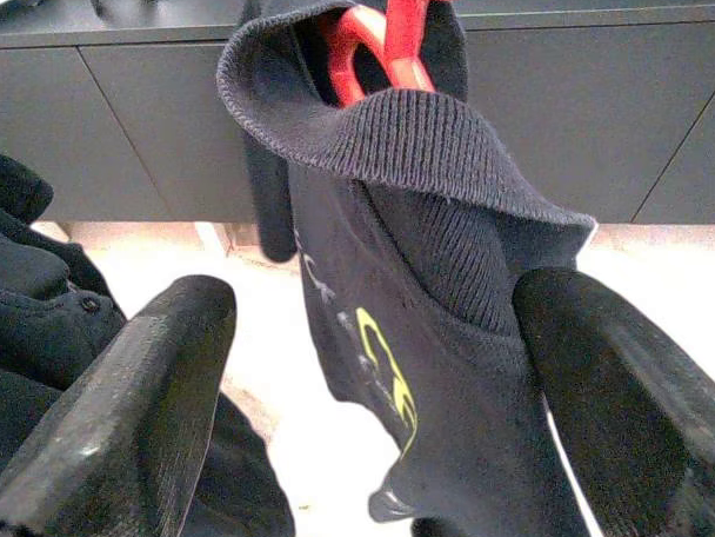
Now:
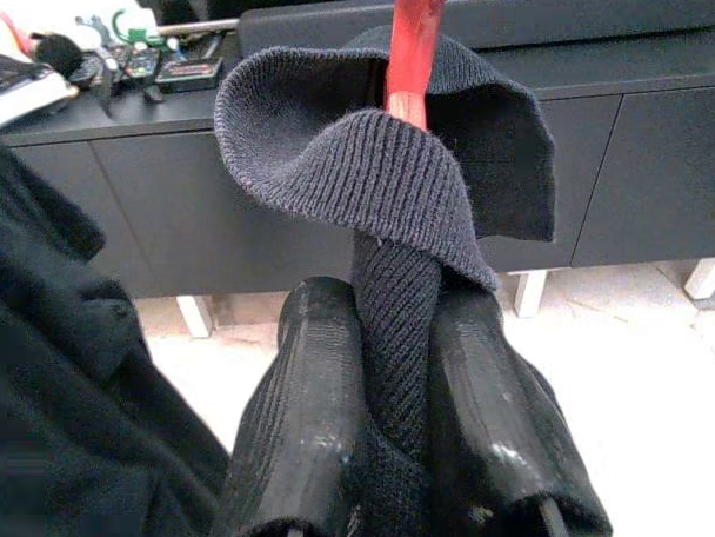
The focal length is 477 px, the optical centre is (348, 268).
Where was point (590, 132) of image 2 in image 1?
[700, 71]
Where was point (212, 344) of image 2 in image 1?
[230, 264]
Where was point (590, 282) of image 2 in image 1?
[647, 229]
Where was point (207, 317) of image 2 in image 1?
[224, 236]
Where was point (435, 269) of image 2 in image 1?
on the gripper
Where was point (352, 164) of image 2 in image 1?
moved
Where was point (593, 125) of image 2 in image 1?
[706, 62]
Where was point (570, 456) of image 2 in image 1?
on the gripper
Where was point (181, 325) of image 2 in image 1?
[198, 243]
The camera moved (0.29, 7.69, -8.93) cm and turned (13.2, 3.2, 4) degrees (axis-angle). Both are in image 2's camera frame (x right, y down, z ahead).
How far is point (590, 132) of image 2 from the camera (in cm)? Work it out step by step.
In image 1: (700, 71)
Lens distortion: small
Corrected for the turn = (700, 71) rotated by (-13.2, -3.2, -4) degrees = (630, 175)
Shift in y = 175 - 132 = 43 px
Pixels from centre = 175 - 268 = -93 px
Depth = (focal length · move down - pixels from centre · move ahead) / shift = (477 · 7.69 - (-93) · (-8.93)) / 43 = (3668.13 - 830.49) / 43 = 2837.64 / 43 = 66.0 cm
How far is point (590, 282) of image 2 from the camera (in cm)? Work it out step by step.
In image 1: (647, 229)
Lens distortion: small
Corrected for the turn = (647, 229) rotated by (-13.2, -3.2, -4) degrees = (612, 320)
Shift in y = 320 - 282 = 38 px
Pixels from centre = 320 - 268 = 52 px
Depth = (focal length · move down - pixels from centre · move ahead) / shift = (477 · 7.69 - 52 · (-8.93)) / 38 = (3668.13 - (-464.36)) / 38 = 4132.49 / 38 = 108.7 cm
